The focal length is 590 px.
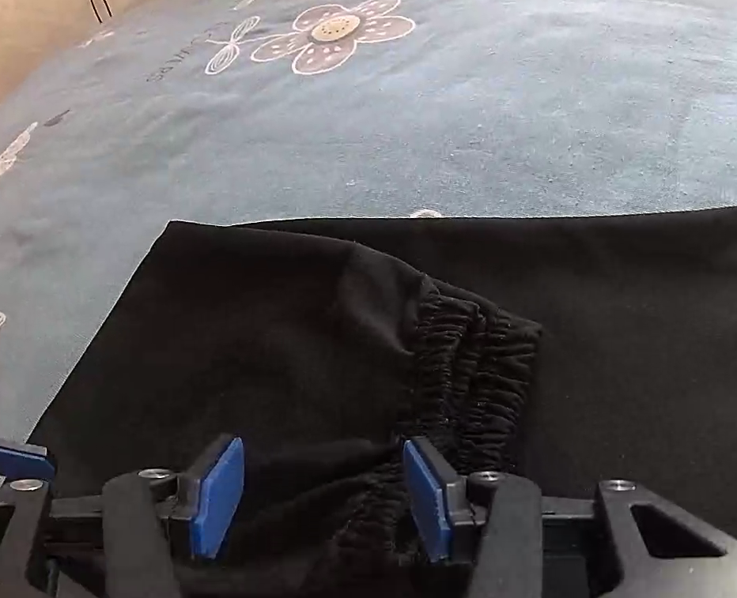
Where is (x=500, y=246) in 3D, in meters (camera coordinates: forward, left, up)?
(0.282, -0.064, 0.026)

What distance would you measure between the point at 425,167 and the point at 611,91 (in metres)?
0.14

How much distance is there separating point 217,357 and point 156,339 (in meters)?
0.05

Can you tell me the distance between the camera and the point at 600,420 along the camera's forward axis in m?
0.21

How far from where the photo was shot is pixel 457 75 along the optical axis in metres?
0.42

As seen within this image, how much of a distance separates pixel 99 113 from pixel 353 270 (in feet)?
1.73

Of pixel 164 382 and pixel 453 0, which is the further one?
pixel 453 0

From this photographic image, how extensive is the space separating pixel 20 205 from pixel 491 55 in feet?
1.59

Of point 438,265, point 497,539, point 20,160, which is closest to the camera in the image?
point 497,539

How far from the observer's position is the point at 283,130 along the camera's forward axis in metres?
0.44

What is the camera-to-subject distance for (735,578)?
63 mm

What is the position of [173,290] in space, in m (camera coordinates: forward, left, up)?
(0.327, 0.112, 0.005)

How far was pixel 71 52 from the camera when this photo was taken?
95.3 centimetres

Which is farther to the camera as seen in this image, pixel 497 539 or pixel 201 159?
pixel 201 159

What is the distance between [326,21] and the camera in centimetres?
58.0

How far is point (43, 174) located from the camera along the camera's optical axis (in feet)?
1.86

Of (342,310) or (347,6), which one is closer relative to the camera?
(342,310)

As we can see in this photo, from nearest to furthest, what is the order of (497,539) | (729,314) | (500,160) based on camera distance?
(497,539) < (729,314) < (500,160)

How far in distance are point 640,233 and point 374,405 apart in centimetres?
15.2

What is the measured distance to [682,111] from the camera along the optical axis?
33.0cm

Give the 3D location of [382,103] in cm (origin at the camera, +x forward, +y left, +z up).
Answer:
(42.7, -1.2, 14.7)

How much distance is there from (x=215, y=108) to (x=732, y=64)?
0.44m

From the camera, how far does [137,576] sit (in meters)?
0.07
